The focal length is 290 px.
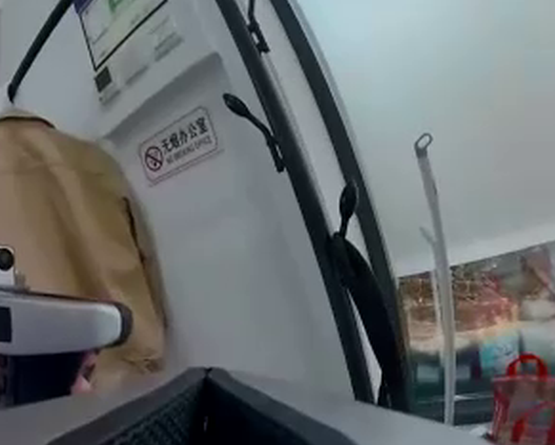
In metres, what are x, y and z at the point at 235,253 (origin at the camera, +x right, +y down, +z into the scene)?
(-0.099, 0.073, 0.681)

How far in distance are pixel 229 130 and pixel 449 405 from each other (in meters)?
0.925

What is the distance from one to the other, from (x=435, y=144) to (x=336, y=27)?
42.6cm

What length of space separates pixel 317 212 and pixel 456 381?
44.34 inches

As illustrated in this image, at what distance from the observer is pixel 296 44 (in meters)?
0.692

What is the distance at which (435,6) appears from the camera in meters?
0.655

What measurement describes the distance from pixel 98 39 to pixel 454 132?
1002mm

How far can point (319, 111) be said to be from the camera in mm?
718

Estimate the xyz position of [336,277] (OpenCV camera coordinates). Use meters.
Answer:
(0.070, 0.064, 0.337)

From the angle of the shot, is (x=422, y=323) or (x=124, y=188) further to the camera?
(x=422, y=323)

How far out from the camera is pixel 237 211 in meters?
0.649

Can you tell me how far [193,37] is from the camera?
20.80 inches

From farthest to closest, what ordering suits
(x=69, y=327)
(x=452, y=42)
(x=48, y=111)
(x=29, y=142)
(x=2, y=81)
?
1. (x=2, y=81)
2. (x=48, y=111)
3. (x=452, y=42)
4. (x=29, y=142)
5. (x=69, y=327)

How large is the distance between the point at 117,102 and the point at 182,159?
0.798 ft

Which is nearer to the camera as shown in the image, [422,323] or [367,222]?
[367,222]

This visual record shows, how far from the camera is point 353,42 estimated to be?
2.486ft

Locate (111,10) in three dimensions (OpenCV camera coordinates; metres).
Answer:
(-0.409, -0.571, 0.578)

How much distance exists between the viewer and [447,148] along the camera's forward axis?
0.748 m

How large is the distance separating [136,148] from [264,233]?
0.437 meters

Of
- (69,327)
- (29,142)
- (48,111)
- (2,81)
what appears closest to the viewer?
(69,327)

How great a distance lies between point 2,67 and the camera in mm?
893

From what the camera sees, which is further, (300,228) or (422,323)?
(422,323)

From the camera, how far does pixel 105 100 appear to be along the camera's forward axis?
65.6cm
